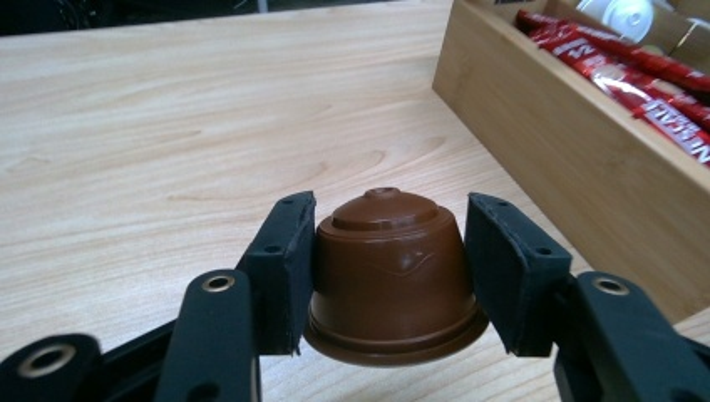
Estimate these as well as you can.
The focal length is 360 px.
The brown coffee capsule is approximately 3.6 centimeters in width.
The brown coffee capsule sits 7.6 centimeters from the camera.
